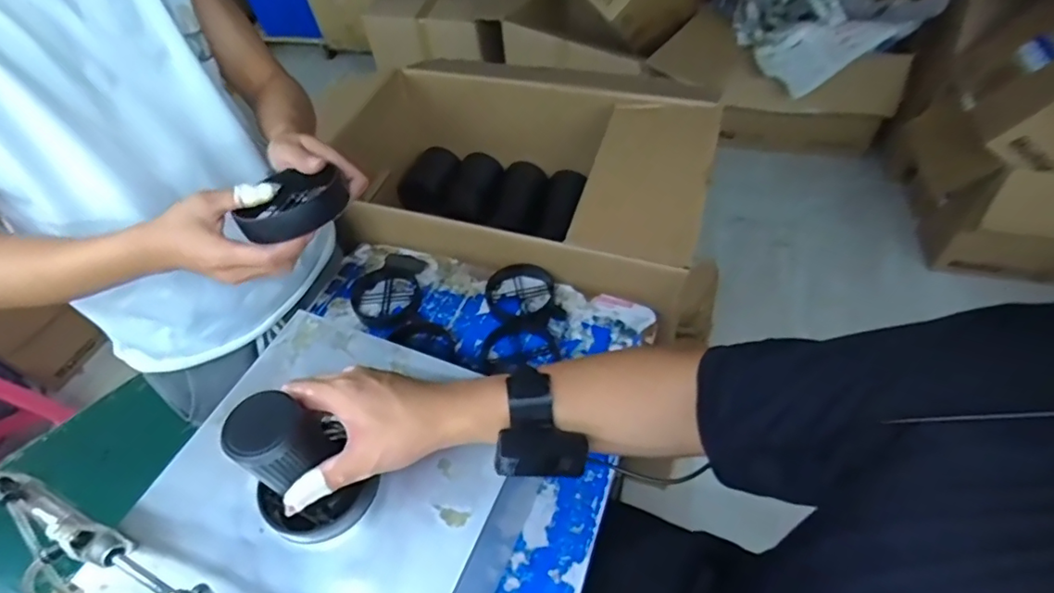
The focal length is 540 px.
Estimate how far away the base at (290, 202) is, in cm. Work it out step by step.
Edges: (235, 223), (348, 181)
Actual span ~ 10.9 cm
Apparent span = sqrt((348 - 235)**2 + (223 - 181)**2) = 121 px
Distance = focal length * actual span / apparent span = 540 * 10.9 / 121 = 48.6 cm
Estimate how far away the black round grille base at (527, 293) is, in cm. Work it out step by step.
Edges: (485, 293), (554, 293)
Actual span ~ 10.0 cm
Apparent span = 554 - 485 = 69 px
Distance = focal length * actual span / apparent span = 540 * 10.0 / 69 = 78.3 cm
